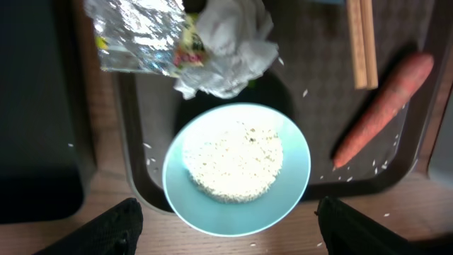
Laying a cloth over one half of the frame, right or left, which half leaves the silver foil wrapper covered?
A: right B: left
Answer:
B
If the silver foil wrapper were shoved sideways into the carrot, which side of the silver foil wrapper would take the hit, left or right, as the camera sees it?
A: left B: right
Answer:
B
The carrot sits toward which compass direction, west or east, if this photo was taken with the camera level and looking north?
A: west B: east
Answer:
B
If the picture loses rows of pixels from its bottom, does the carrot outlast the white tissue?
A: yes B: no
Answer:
B
